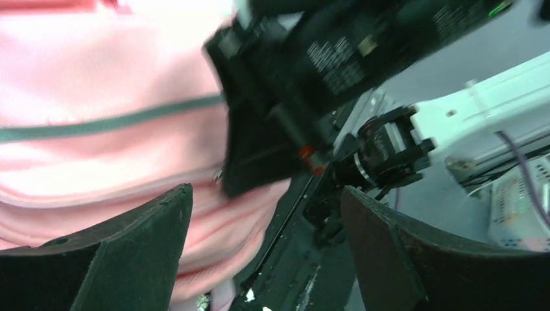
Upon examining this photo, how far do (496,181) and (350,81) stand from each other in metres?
0.679

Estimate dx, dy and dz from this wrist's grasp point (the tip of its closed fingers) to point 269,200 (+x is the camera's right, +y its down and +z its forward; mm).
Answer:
(2, 21, 110)

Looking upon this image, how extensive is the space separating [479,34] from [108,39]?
568 mm

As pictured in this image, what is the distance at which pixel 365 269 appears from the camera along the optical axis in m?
0.112

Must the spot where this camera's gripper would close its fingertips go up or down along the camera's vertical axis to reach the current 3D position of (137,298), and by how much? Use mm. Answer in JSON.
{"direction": "down", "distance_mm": 27}

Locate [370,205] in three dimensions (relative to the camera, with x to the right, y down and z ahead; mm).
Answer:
(39, 19, 110)

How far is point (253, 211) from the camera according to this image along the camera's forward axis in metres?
0.248

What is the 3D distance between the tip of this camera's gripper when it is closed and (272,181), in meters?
0.057

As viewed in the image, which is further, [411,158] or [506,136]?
[506,136]

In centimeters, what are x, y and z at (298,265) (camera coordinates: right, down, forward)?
(3.6, 13.3, 34.6)

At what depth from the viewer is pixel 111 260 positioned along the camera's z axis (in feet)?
0.246

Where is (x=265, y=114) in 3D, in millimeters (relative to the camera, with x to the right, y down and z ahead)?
(-3, -27, 170)

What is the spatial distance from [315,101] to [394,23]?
5.4cm

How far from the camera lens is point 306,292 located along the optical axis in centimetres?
33.2

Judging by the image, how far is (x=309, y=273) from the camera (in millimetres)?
347

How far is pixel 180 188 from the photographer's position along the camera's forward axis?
136mm

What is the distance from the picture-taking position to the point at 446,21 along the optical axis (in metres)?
0.128

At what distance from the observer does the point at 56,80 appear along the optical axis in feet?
0.645

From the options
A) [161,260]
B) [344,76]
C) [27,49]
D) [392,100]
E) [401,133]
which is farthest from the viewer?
[392,100]

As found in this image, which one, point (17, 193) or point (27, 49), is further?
point (27, 49)

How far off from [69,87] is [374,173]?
1.055ft

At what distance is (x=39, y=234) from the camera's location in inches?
7.06

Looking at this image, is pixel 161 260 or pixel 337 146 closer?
pixel 161 260

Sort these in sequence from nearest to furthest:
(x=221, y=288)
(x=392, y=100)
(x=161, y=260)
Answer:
(x=161, y=260)
(x=221, y=288)
(x=392, y=100)

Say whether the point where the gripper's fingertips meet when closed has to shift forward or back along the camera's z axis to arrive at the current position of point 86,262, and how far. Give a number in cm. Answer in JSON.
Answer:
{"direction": "back", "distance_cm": 8.5}

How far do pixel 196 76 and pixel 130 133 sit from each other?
0.250ft

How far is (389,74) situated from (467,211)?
57.2 cm
